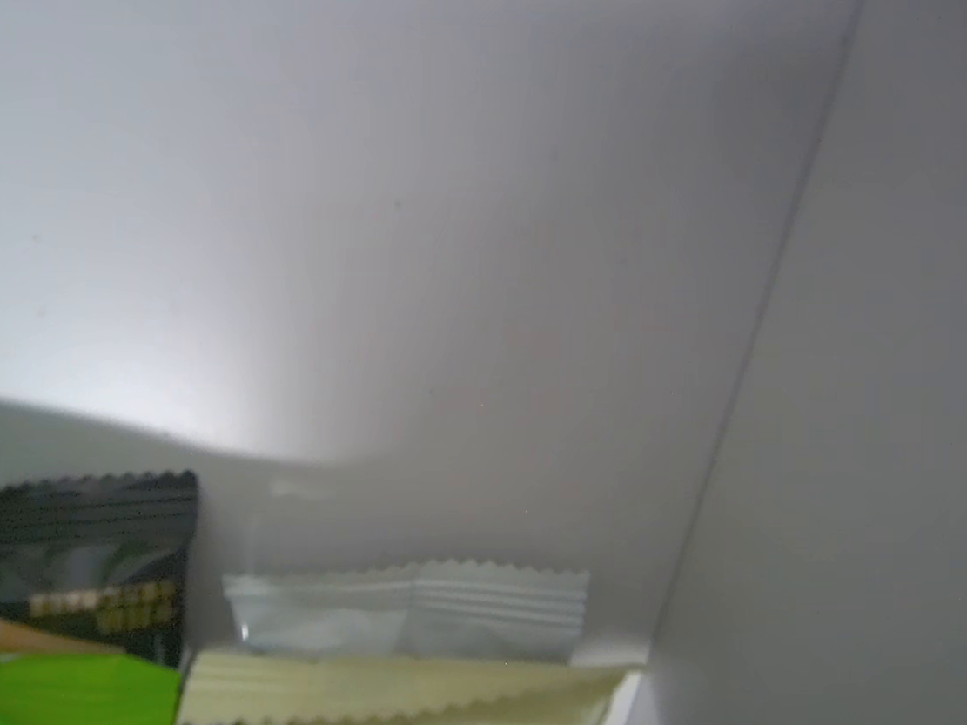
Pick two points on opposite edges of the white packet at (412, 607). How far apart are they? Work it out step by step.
Actual size ≈ 5.8 cm
Opposite edges: (230, 602), (584, 613)
Size in pixels = √((584 - 230)² + (613 - 602)²) = 354 px
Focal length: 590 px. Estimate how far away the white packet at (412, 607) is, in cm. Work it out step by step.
Distance = focal length × actual size / size in pixels = 590 × 5.8 / 354 = 9.7 cm
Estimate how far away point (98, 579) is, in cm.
8.5
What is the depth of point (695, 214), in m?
0.073
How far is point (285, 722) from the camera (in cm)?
7.0
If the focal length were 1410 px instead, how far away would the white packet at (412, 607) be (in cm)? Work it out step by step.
Distance = focal length × actual size / size in pixels = 1410 × 5.8 / 354 = 23.1 cm
